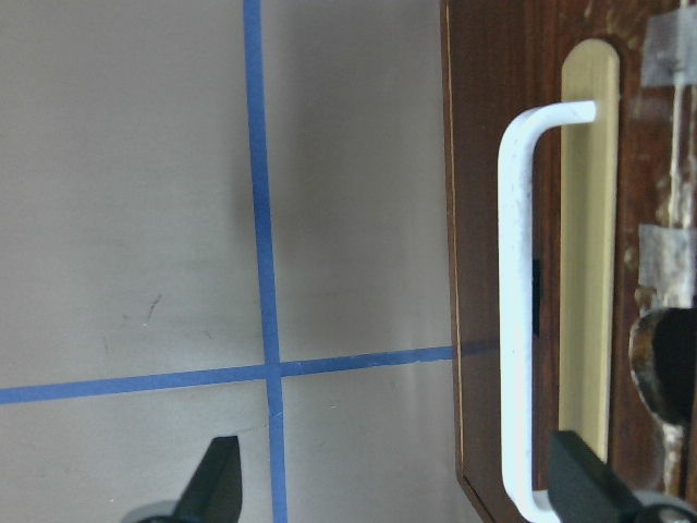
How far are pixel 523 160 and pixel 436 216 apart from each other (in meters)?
0.166

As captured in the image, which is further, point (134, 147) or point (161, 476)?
point (161, 476)

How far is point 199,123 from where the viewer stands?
30.3cm

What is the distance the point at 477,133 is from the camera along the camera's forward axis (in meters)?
0.284

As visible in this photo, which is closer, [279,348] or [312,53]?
[312,53]

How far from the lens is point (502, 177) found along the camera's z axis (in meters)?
0.183

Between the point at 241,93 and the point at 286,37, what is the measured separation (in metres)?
0.043

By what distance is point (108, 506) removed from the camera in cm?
33.8

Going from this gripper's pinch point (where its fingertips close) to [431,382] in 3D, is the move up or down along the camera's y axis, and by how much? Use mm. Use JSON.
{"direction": "down", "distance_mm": 29}

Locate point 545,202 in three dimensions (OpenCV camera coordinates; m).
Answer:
(0.082, -0.026, 0.214)

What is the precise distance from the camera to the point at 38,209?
295mm

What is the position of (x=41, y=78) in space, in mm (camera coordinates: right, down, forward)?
(-174, -104, 282)

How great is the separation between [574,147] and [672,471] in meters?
0.117

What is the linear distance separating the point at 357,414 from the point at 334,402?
2.0cm

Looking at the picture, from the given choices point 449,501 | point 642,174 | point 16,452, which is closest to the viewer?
point 642,174

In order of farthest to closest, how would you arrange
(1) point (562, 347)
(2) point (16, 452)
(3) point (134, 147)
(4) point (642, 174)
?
1. (2) point (16, 452)
2. (3) point (134, 147)
3. (1) point (562, 347)
4. (4) point (642, 174)

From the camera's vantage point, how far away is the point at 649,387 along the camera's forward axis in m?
0.174

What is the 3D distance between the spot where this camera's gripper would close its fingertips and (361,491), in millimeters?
240

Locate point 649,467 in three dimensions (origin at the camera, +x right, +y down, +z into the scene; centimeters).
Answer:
(10.4, 7.1, 17.5)

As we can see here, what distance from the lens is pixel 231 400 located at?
1.115 feet

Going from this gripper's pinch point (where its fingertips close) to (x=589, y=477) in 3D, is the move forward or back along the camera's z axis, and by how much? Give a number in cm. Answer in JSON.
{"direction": "back", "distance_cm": 4.1}

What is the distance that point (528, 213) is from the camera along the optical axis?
18.1 centimetres

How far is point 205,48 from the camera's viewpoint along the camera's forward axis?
0.970 feet

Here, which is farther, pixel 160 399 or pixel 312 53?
pixel 160 399

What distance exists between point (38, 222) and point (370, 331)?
0.710 feet

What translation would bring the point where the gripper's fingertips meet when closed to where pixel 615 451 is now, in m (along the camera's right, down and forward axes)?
(0.087, 0.014, 0.030)

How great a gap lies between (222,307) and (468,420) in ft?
0.602
